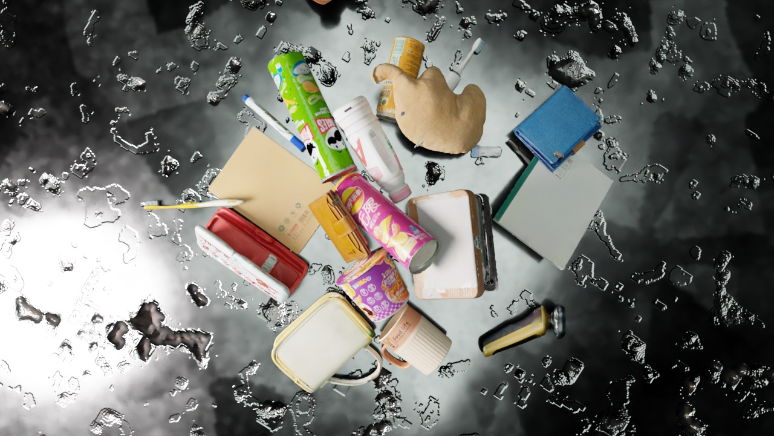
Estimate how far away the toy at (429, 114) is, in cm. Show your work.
Opposite edges: (371, 75), (485, 118)
Actual size parallel to the image plane ~ 21.2 cm
Apparent size = sqrt((485 - 371)**2 + (118 - 75)**2) = 122 px
Focal length ~ 550 px
Depth = focal length * actual size / apparent size = 550 * 21.2 / 122 = 95.6 cm
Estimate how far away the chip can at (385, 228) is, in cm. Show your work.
Opposite edges: (337, 181), (432, 263)
Actual size parallel to the image plane ~ 21.3 cm
Apparent size = sqrt((432 - 337)**2 + (263 - 181)**2) = 125 px
Depth = focal length * actual size / apparent size = 550 * 21.3 / 125 = 93.7 cm
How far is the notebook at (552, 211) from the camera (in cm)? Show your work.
Opposite edges: (584, 158), (526, 246)
Actual size parallel to the image plane ~ 18.6 cm
Apparent size = sqrt((584 - 526)**2 + (246 - 158)**2) = 105 px
Depth = focal length * actual size / apparent size = 550 * 18.6 / 105 = 97.4 cm
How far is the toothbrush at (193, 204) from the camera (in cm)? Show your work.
Opposite edges: (141, 206), (244, 202)
Actual size parallel to the image plane ~ 18.9 cm
Apparent size = sqrt((244 - 141)**2 + (206 - 202)**2) = 103 px
Depth = focal length * actual size / apparent size = 550 * 18.9 / 103 = 100.9 cm
